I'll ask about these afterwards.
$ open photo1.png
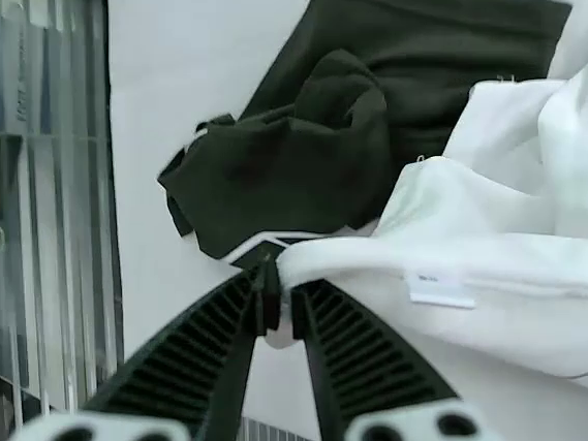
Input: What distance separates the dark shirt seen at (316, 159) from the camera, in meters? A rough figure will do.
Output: About 0.26 m
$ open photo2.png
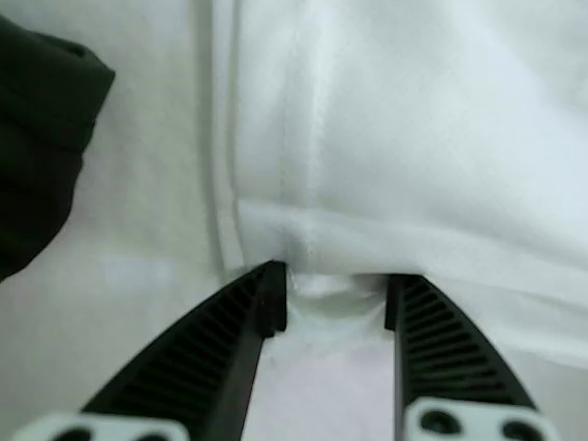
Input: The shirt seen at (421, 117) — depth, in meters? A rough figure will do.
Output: About 0.11 m
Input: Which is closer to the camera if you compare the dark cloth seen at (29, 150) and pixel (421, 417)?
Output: Pixel (421, 417)
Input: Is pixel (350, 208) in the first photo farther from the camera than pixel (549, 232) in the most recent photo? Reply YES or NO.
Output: YES
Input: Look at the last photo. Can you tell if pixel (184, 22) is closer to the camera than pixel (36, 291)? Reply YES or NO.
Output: YES
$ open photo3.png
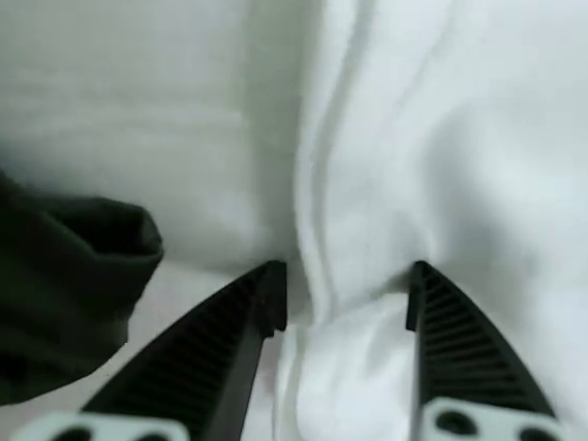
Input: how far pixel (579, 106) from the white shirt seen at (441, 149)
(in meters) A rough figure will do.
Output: About 0.03 m
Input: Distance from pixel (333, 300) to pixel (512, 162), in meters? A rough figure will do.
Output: About 0.06 m
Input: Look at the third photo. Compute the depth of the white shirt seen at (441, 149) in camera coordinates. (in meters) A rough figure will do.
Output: About 0.11 m
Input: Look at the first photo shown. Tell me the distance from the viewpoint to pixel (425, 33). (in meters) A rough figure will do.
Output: About 0.26 m
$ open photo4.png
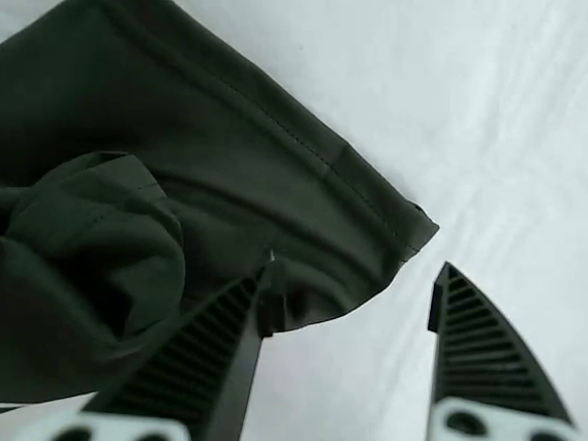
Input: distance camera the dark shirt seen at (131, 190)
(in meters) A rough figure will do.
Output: About 0.16 m
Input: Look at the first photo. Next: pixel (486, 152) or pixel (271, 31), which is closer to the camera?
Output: Pixel (486, 152)
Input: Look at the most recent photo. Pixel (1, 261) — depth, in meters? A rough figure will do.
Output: About 0.16 m
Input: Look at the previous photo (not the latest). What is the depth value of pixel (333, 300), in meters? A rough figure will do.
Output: About 0.13 m
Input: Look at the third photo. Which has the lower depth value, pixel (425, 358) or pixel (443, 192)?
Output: Pixel (425, 358)
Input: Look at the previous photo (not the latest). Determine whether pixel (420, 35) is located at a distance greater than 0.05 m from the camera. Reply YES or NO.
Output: YES
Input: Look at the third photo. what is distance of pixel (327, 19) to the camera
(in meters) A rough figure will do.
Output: About 0.10 m
